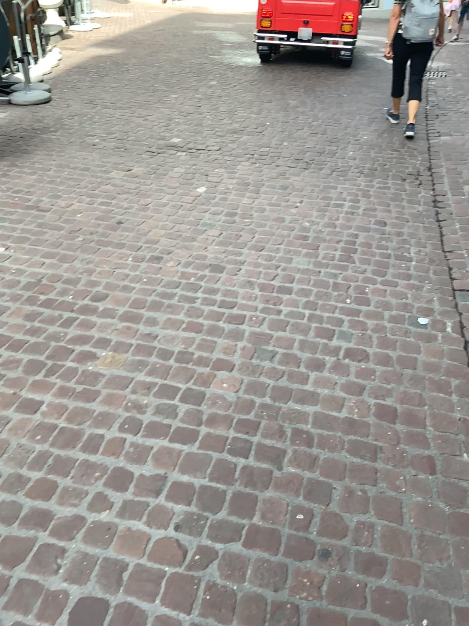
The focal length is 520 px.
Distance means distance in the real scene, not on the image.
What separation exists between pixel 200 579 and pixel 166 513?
24 cm

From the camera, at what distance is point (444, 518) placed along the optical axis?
5.22 feet

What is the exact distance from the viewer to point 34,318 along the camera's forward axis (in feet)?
8.25

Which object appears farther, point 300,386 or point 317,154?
point 317,154

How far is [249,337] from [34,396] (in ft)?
3.11

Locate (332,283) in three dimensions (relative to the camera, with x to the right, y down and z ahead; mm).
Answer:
(528, -121, 2771)

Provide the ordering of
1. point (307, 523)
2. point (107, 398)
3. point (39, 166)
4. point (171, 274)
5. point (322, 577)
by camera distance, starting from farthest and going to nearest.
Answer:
point (39, 166) → point (171, 274) → point (107, 398) → point (307, 523) → point (322, 577)

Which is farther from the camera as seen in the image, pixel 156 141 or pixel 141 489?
pixel 156 141

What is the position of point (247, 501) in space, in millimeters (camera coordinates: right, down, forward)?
(42, 620, 1649)

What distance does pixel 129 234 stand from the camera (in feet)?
10.7

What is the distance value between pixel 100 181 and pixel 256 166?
4.18 feet

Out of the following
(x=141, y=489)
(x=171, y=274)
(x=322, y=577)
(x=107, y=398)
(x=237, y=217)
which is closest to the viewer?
(x=322, y=577)

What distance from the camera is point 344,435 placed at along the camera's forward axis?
188 cm

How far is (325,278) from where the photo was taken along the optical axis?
2814mm

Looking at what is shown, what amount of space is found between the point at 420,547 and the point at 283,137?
415cm

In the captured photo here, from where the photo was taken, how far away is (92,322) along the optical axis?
248cm

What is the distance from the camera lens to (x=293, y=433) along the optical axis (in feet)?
6.22

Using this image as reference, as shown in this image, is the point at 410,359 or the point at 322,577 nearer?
the point at 322,577

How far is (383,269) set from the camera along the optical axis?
2904 millimetres

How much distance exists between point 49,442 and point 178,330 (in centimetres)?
80

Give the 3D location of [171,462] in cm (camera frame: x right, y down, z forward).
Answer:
(-22, 54, 178)

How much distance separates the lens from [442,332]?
240cm

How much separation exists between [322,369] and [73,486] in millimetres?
1079
